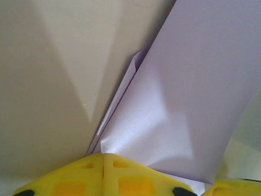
Prompt: For the next grasp on the paper at (201, 77), shift left or shift right?
Response: right

Prompt: How far forward of the tool tip is the paper at (201, 77), along the tool axis? I need it in centimeters.
Response: 3.5 cm

Prompt: Which one, up or down in the camera frame, makes the tool point straight at the paper at (201, 77)?
Response: up

